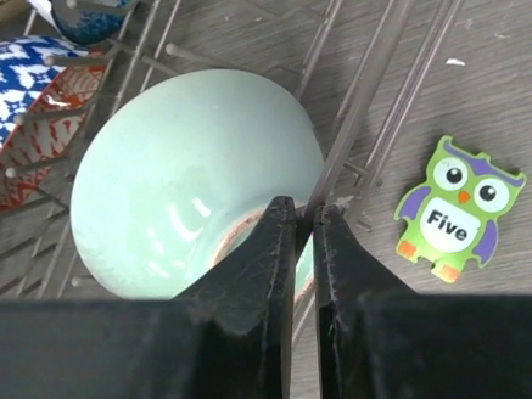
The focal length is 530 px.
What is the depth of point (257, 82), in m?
0.219
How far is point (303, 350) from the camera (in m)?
0.112
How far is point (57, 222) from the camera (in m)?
0.371
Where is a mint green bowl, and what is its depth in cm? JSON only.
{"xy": [205, 150], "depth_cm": 19.2}
